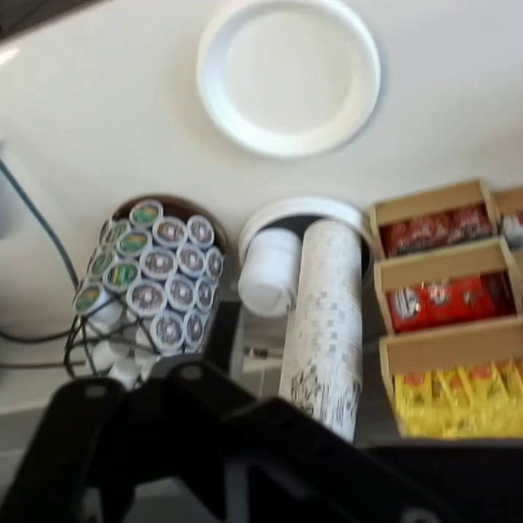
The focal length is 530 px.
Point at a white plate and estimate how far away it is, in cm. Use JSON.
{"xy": [288, 60], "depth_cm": 63.2}
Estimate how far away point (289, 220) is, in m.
0.80
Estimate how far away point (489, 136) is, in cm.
68.4
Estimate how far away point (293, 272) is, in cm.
77.5
